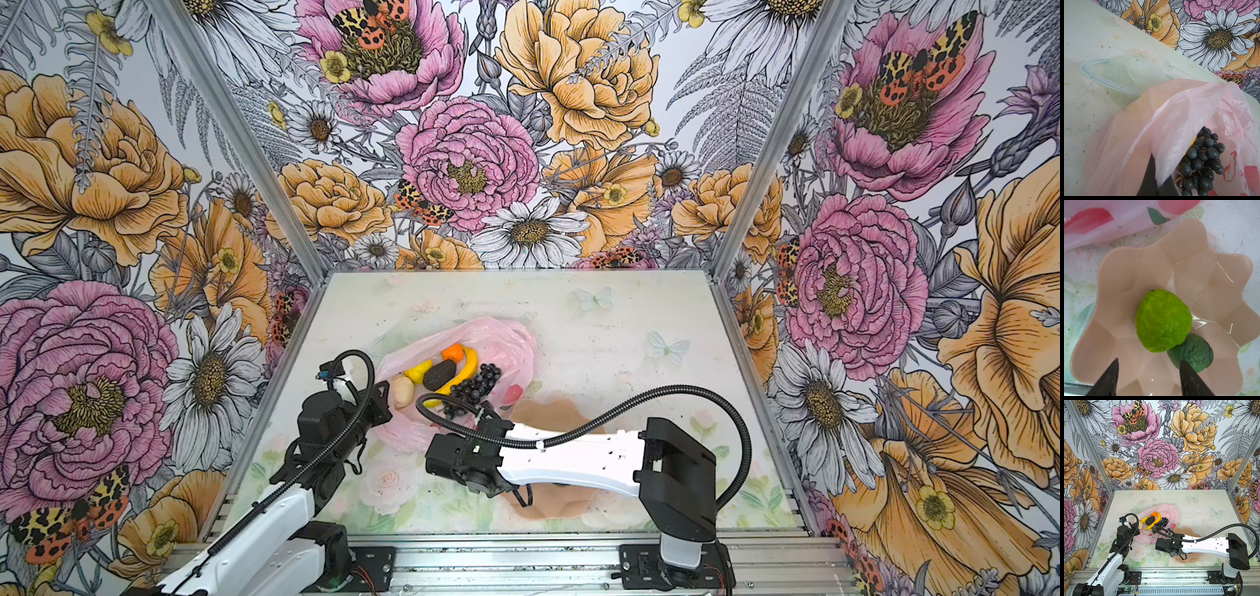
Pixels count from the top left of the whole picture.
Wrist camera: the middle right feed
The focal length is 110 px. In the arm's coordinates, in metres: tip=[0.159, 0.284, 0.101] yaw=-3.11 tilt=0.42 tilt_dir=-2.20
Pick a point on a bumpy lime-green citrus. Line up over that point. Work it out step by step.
Bumpy lime-green citrus: pixel (1163, 321)
Going straight down, the gripper lands at: (1138, 340)
Gap right in the picture ~ 0.025 m
Gap up in the picture ~ 0.027 m
Picture right, in the arm's axes = (cos(yaw), sin(yaw)) = (cos(-3.11), sin(-3.11)) = (-1.000, -0.032)
Picture up, in the arm's axes = (-sin(yaw), cos(yaw)) = (0.032, -1.000)
Move = gap right * picture right + gap up * picture up = 0.025 * (-1.000, -0.032) + 0.027 * (0.032, -1.000) = (-0.024, -0.028) m
Goal = tip + move = (0.159, 0.284) + (-0.024, -0.028) = (0.135, 0.256) m
Distance to move = sqrt((-0.024)**2 + (-0.028)**2) = 0.037 m
Lined up already (within 0.02 m)? 0.037 >= 0.02, so no
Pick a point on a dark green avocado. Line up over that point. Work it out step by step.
Dark green avocado: pixel (1196, 353)
Going straight down, the gripper lands at: (1138, 340)
Gap right in the picture ~ 0.076 m
Gap up in the picture ~ -0.019 m
Picture right, in the arm's axes = (cos(yaw), sin(yaw)) = (cos(-3.11), sin(-3.11)) = (-1.000, -0.032)
Picture up, in the arm's axes = (-sin(yaw), cos(yaw)) = (0.032, -1.000)
Move = gap right * picture right + gap up * picture up = 0.076 * (-1.000, -0.032) + (-0.019) * (0.032, -1.000) = (-0.077, 0.017) m
Goal = tip + move = (0.159, 0.284) + (-0.077, 0.017) = (0.082, 0.301) m
Distance to move = sqrt((-0.077)**2 + 0.017**2) = 0.079 m
Lined up already (within 0.02 m)? 0.079 >= 0.02, so no
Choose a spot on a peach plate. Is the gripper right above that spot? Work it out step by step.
Peach plate: pixel (1131, 271)
Going straight down, the gripper lands at: (1138, 340)
Gap right in the picture ~ -0.006 m
Gap up in the picture ~ 0.080 m
Picture right, in the arm's axes = (cos(yaw), sin(yaw)) = (cos(-3.11), sin(-3.11)) = (-1.000, -0.032)
Picture up, in the arm's axes = (-sin(yaw), cos(yaw)) = (0.032, -1.000)
Move = gap right * picture right + gap up * picture up = -0.006 * (-1.000, -0.032) + 0.080 * (0.032, -1.000) = (0.009, -0.080) m
Goal = tip + move = (0.159, 0.284) + (0.009, -0.080) = (0.168, 0.204) m
Distance to move = sqrt(0.009**2 + (-0.080)**2) = 0.081 m
Lined up (within 0.02 m)? 0.081 >= 0.02, so no
